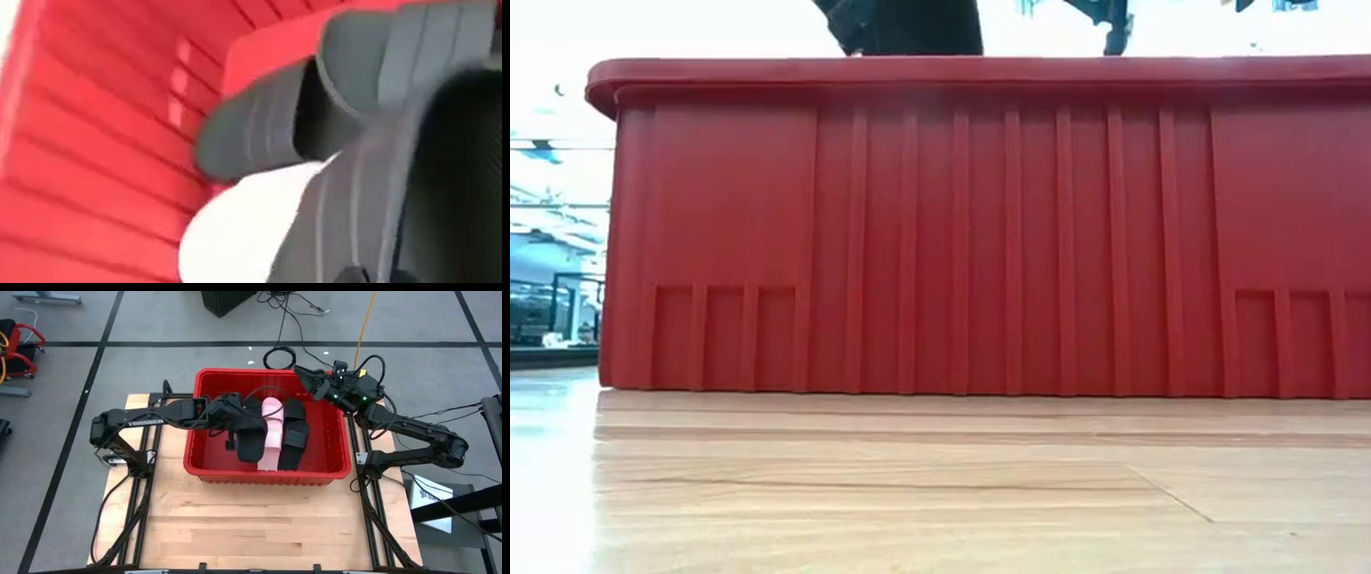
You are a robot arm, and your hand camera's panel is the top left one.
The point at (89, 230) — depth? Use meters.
0.357 meters

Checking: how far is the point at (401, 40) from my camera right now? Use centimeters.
32.3 centimeters

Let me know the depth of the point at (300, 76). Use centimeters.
39.3 centimeters

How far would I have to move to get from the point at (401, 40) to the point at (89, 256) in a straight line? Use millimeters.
248 millimeters

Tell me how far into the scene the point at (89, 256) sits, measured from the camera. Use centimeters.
35.2 centimeters

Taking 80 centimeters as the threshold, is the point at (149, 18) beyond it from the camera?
no

